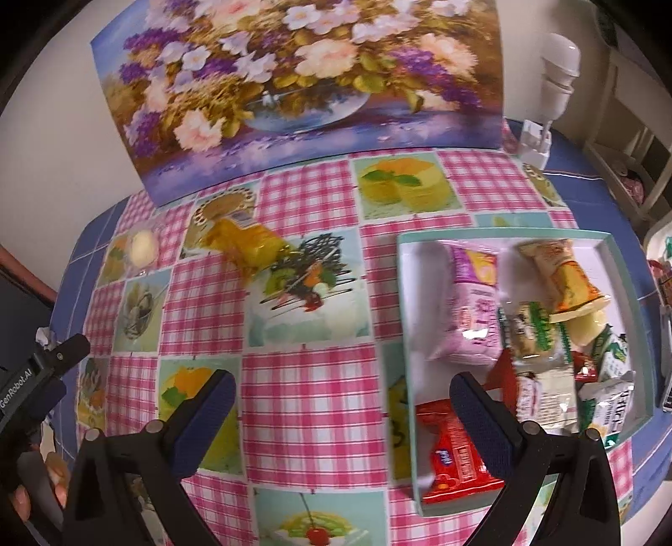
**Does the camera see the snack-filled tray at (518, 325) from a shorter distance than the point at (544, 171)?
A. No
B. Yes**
B.

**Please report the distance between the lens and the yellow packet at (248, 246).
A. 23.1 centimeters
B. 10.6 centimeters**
A.

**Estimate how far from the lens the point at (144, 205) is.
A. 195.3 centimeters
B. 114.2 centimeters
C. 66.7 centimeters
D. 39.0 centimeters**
D.

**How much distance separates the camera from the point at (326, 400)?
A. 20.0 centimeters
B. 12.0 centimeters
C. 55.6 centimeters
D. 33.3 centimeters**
A.

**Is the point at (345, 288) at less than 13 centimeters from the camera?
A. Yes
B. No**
B.

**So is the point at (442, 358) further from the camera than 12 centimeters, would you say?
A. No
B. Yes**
B.

